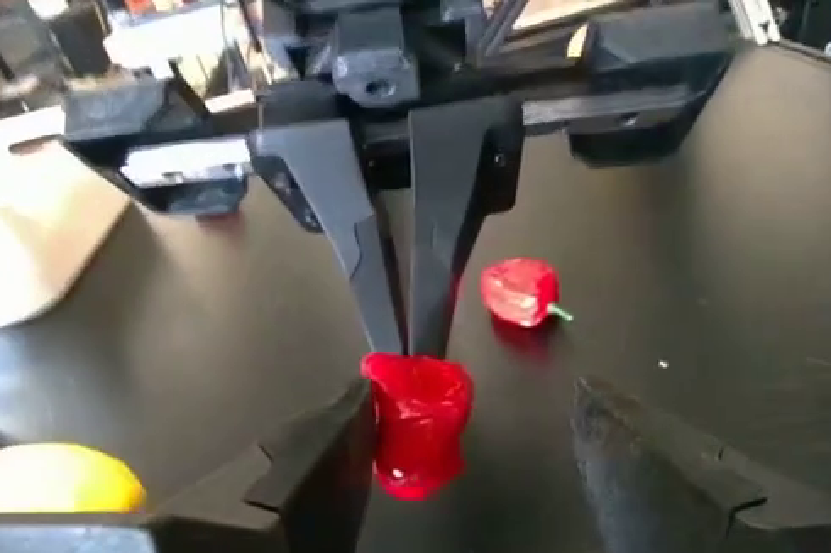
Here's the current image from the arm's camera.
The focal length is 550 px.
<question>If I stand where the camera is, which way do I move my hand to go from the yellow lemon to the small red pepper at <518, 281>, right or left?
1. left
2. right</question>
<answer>2</answer>
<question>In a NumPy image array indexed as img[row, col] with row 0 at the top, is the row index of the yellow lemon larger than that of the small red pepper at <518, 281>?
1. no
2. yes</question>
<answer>2</answer>
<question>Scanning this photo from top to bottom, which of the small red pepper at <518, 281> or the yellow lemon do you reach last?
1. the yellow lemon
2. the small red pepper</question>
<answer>1</answer>
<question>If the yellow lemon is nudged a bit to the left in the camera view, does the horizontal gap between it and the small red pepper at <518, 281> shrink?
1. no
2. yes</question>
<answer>1</answer>
